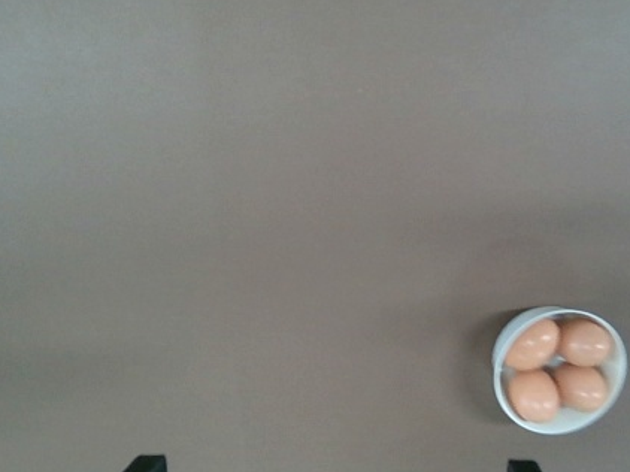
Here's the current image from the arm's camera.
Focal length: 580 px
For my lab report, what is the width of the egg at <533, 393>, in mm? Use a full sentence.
A gripper closing on the egg at <533, 393> needs an opening of about 44 millimeters.
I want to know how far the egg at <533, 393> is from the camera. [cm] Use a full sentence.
The camera is separated from the egg at <533, 393> by 50.6 centimeters.
